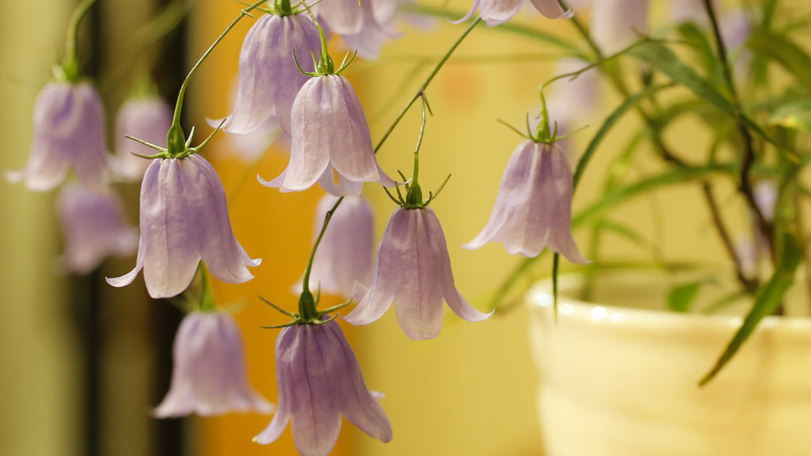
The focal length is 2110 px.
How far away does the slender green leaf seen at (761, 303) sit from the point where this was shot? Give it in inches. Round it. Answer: 15 in.
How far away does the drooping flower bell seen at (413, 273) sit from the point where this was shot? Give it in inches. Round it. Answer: 14 in.
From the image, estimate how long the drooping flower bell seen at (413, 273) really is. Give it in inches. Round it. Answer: 1 in.
